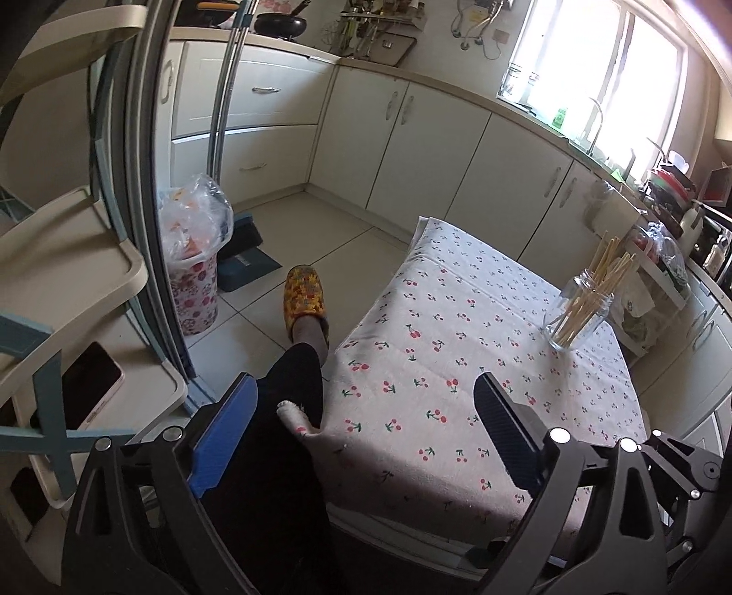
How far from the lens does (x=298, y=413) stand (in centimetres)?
21.5

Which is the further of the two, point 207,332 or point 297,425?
point 207,332

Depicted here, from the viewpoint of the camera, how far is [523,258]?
107.8 cm

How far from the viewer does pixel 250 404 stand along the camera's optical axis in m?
0.100

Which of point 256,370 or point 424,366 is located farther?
point 256,370

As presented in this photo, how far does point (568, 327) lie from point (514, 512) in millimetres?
287

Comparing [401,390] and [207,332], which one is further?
[207,332]

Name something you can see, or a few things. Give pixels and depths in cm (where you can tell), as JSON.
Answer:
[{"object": "table", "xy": [457, 293], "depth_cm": 37.3}, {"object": "glass jar", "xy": [579, 320]}, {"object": "chopsticks", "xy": [590, 293], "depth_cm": 29.6}]

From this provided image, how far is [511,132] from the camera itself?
2.800 ft

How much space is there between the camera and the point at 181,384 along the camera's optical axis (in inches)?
9.98

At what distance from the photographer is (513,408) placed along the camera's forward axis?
0.274 feet

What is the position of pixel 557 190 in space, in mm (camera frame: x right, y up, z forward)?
(766, 424, 866)

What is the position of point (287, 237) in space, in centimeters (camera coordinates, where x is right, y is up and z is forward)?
(-31.6, 25.0, 112.3)

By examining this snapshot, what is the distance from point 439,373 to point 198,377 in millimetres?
602

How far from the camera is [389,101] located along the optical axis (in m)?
1.015

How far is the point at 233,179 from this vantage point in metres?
0.978

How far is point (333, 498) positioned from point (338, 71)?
150.1cm

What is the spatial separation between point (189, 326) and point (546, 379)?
0.770 m
